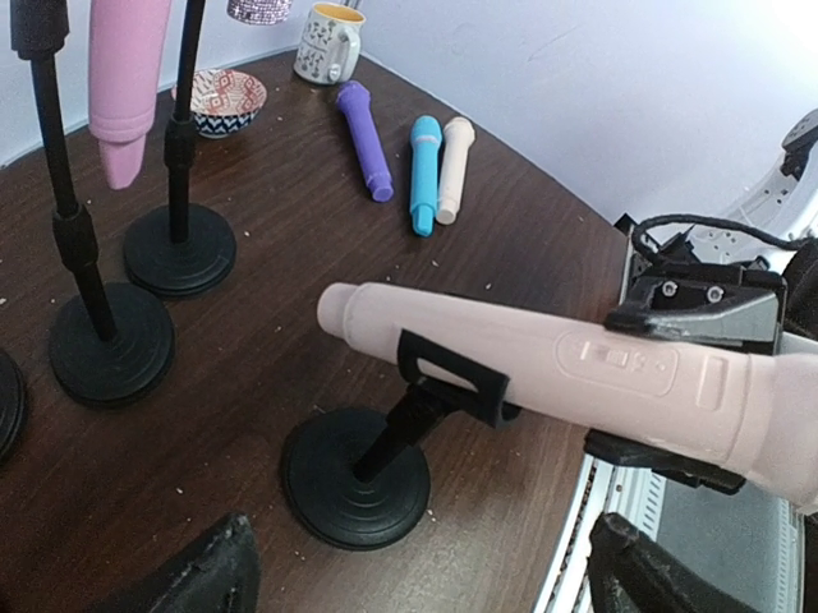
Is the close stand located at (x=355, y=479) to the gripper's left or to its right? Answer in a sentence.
The close stand located at (x=355, y=479) lies to the gripper's left.
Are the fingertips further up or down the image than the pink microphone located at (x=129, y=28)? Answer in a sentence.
The fingertips are further down in the image.
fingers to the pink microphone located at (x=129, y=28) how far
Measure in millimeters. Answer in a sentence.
The pink microphone located at (x=129, y=28) is located 191 mm from the end effector's fingertips.
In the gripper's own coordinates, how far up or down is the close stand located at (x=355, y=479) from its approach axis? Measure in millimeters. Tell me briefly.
You'd move 142 mm down.
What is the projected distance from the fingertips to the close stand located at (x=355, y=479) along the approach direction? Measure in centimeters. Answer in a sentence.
The axial distance from the jaws to the close stand located at (x=355, y=479) is 15.9 cm.
